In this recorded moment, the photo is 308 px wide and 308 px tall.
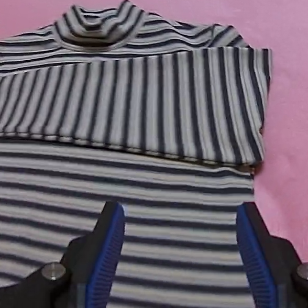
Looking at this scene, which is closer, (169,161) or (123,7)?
(169,161)

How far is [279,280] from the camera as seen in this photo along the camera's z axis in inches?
3.04

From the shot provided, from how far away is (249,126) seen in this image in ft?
1.050

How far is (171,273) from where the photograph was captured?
25.9 centimetres

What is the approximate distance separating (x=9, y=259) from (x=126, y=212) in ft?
0.416

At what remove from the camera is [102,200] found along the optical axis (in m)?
0.305

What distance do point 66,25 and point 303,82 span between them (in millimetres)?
359

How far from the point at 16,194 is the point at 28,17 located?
0.371 m

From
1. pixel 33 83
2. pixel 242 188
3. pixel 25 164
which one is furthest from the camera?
pixel 33 83

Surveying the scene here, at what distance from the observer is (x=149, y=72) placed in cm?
38.6

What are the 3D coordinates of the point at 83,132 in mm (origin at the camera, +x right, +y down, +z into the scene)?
(-77, -22, 342)

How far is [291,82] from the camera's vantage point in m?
0.361

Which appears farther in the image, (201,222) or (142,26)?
(142,26)

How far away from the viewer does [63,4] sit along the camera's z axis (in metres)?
0.533

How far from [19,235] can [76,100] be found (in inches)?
6.71

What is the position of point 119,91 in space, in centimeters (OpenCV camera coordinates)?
(-4.2, -7.3, 37.6)

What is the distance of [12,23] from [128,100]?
1.106 ft

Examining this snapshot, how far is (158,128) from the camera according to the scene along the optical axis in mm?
338

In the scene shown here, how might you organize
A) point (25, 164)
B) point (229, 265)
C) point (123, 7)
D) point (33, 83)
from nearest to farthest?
point (229, 265)
point (25, 164)
point (33, 83)
point (123, 7)

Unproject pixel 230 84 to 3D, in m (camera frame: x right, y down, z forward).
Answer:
(0.088, -0.079, 0.355)

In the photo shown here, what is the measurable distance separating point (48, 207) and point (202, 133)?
0.571 feet

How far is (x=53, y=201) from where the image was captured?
0.308 m
